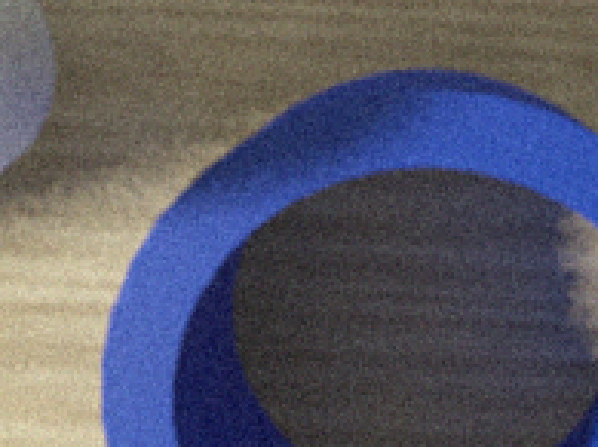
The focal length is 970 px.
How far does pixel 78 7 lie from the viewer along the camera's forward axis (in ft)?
0.60

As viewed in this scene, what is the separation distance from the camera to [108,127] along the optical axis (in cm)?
18.8

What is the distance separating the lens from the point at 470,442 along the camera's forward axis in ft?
0.63

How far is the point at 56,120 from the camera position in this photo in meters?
0.19

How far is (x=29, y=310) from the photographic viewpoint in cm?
19.7

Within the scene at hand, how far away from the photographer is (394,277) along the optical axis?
0.612 ft
